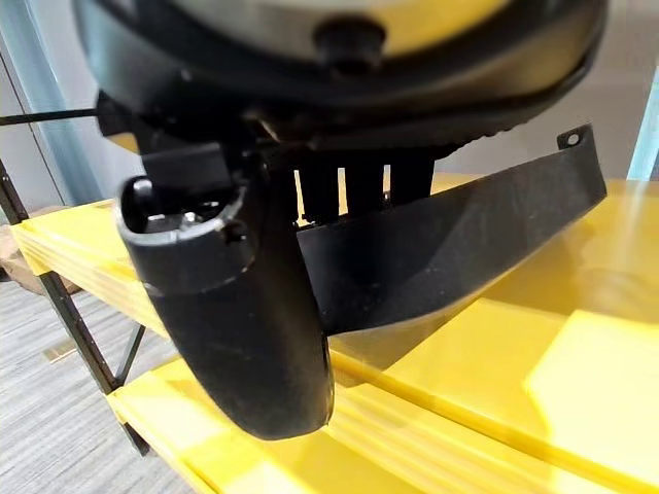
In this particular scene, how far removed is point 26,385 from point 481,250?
1.405m

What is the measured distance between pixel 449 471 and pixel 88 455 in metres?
1.021

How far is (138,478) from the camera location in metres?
0.724

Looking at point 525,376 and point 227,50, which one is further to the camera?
point 525,376

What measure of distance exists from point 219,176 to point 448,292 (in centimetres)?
7.0

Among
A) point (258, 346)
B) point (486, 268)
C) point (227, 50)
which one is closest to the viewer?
point (227, 50)

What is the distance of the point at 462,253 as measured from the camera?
9.8cm

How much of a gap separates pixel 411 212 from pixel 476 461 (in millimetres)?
89

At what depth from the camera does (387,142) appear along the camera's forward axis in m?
0.067

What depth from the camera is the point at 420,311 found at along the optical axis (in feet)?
0.298

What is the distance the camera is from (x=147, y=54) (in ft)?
0.164

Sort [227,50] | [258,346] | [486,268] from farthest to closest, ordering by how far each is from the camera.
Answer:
1. [486,268]
2. [258,346]
3. [227,50]

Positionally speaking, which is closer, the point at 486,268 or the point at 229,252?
the point at 229,252

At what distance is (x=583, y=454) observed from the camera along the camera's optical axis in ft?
0.314

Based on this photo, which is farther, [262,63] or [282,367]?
[282,367]

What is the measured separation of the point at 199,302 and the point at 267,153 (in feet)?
0.113

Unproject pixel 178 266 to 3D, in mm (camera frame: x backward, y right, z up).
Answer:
(-60, -29, -2)

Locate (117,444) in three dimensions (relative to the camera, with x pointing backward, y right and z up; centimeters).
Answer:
(-79.3, -54.4, -48.3)

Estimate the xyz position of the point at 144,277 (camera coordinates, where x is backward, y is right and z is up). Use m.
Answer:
(-0.063, -0.037, -0.004)

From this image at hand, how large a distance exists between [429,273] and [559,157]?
114 millimetres

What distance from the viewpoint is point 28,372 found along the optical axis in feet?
3.379

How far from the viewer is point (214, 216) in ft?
0.208

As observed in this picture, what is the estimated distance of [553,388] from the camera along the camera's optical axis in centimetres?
11.7
